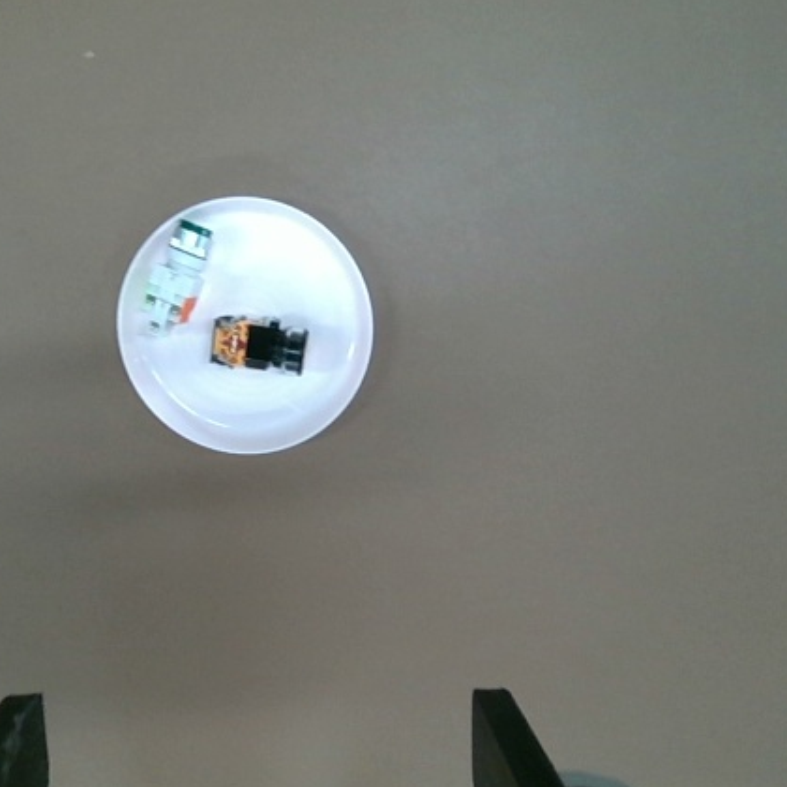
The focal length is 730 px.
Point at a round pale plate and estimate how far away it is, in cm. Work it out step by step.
Position in the image: (278, 265)
Edges: (244, 197), (244, 452)
Size in pixels = 452 - 197 = 255 px
Real size ≈ 18.4 cm
Distance from the camera = focal length * real size / size in pixels = 730 * 18.4 / 255 = 52.7 cm
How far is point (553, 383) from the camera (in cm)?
53.8
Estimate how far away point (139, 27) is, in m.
0.49
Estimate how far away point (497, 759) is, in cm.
12.7
